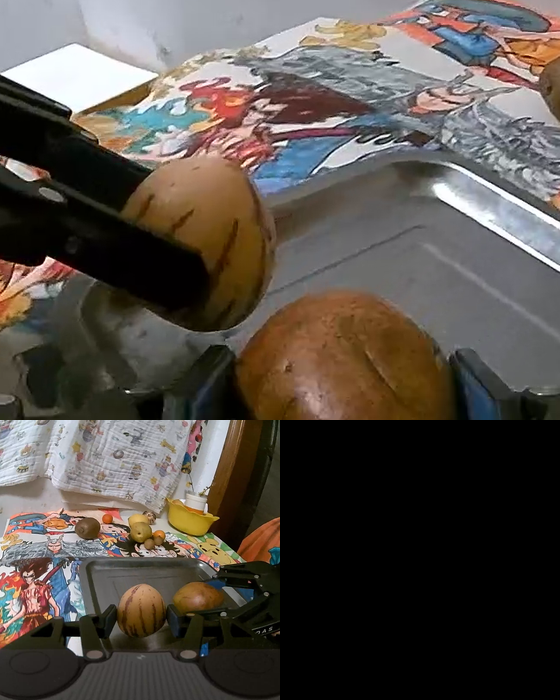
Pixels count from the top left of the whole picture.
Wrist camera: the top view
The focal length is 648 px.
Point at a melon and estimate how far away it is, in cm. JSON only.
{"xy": [210, 253], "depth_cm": 17.9}
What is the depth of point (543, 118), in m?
0.386
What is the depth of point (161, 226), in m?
0.184
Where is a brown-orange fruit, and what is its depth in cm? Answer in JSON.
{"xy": [352, 409], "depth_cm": 11.3}
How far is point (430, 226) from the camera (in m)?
0.292
